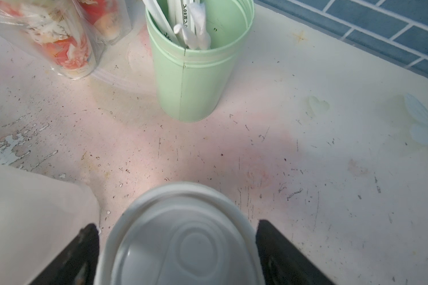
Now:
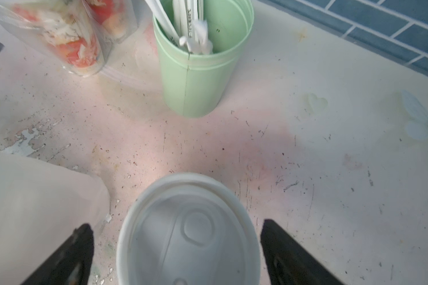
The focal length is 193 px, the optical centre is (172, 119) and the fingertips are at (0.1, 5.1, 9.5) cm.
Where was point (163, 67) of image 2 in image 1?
[157, 67]
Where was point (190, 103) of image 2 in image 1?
[186, 105]
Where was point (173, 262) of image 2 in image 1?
out of view
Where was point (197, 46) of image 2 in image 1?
[194, 38]
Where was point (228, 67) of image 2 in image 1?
[227, 65]
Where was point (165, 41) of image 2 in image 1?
[159, 36]
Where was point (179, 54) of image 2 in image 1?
[174, 49]
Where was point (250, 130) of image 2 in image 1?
[250, 134]
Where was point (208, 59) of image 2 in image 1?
[205, 55]
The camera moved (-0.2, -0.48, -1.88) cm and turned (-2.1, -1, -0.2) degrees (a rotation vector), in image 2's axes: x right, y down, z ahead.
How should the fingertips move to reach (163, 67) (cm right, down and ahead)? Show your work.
Match in image 1: (157, 67)
Lens distortion: small
With the camera's turn undone = (157, 67) rotated by (2.1, 1, 0.2) degrees = (160, 59)
Shift in y = 59 − 67 = -8 px, too small to triangulate
Depth by eye ≈ 23.3 cm
Right of the camera ≈ -1.1 cm
Down from the camera ≈ -5.9 cm
Offset = (right, down, depth) − fingertips = (-1.1, -5.9, 23.3) − (0.1, 5.1, 9.5) = (-1.2, -11.0, 13.8) cm
If I closed now, would that point be between the fingertips? no
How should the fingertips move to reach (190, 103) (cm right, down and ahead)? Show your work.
Match in image 1: (186, 105)
Lens distortion: small
With the camera's turn undone = (186, 105) rotated by (2.1, 1, 0.2) degrees = (190, 98)
Shift in y = 98 − 103 = -5 px, too small to triangulate
Depth by eye ≈ 28.1 cm
Right of the camera = (x − centre x) × depth ÷ focal length = (190 − 172) × 28.1 ÷ 193 = 2.6 cm
Down from the camera = (y − centre y) × depth ÷ focal length = (103 − 119) × 28.1 ÷ 193 = -2.3 cm
Offset = (right, down, depth) − fingertips = (2.6, -2.3, 28.1) − (0.1, 5.1, 9.5) = (2.5, -7.4, 18.6) cm
If I closed now, would that point be between the fingertips? no
